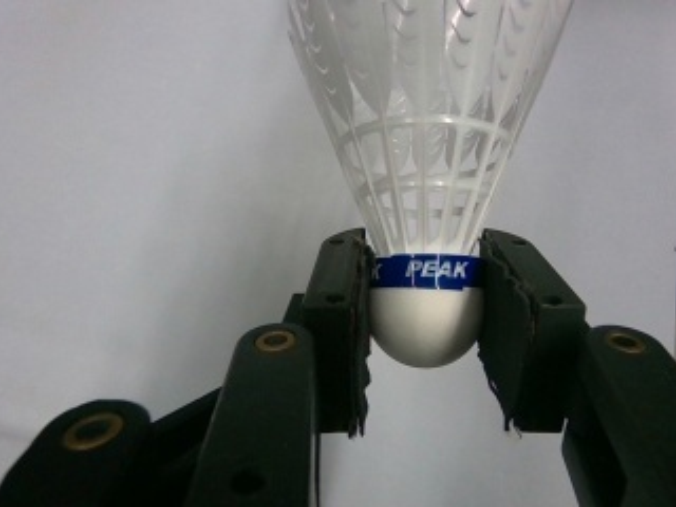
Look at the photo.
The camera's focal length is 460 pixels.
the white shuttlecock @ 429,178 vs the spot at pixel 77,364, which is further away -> the spot at pixel 77,364
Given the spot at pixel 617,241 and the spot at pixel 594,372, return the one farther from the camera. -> the spot at pixel 617,241
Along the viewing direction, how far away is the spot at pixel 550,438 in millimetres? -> approx. 199 millimeters
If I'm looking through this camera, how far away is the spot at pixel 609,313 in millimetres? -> approx. 213 millimeters
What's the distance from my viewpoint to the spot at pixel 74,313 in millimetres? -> approx. 225 millimeters
